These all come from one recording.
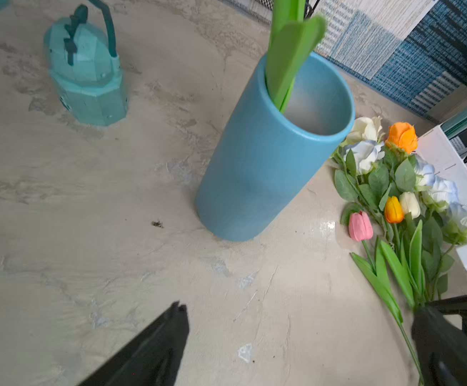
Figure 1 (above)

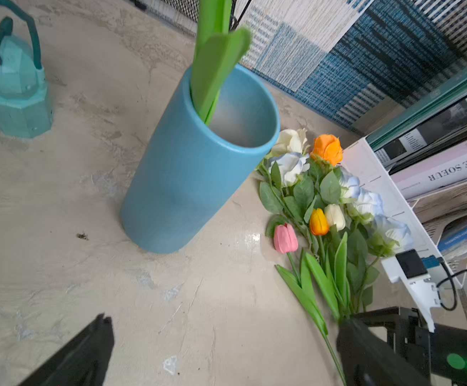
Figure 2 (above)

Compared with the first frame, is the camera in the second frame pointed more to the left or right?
Right.
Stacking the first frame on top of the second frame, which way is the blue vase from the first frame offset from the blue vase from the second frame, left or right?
Right.
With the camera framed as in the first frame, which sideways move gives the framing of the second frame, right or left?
Right.
